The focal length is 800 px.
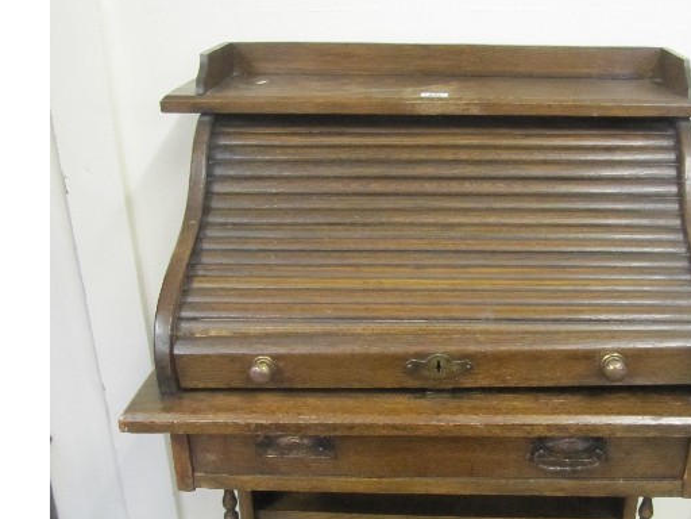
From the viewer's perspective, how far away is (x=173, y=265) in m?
1.38

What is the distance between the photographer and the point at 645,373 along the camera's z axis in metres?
1.23

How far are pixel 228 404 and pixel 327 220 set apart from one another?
1.20 feet

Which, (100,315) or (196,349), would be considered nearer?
(196,349)

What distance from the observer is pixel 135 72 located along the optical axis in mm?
1735

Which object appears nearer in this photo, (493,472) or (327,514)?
(493,472)

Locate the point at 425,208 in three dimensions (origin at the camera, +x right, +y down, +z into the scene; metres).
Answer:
(0.14, -0.09, 1.42)

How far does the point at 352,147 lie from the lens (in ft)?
4.87

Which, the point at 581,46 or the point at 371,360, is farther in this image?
the point at 581,46

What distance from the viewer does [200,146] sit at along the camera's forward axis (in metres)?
1.49

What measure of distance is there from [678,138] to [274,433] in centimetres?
87

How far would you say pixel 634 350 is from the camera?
1.23 m

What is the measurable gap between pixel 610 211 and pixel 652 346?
10.9 inches

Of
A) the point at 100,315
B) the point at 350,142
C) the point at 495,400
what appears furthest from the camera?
the point at 100,315

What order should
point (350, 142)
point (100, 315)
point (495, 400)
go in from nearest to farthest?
point (495, 400) < point (350, 142) < point (100, 315)

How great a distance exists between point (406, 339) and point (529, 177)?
39cm

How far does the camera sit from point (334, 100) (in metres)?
1.41

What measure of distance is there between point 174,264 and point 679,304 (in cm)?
84

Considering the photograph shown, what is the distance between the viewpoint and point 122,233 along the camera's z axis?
1.82 meters

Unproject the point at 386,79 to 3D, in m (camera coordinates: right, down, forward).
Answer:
(0.08, -0.35, 1.62)

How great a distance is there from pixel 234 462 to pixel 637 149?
90 centimetres

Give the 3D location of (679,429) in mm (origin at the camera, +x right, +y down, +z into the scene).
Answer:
(516, 259, 1173)

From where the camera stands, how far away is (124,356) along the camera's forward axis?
1.90m
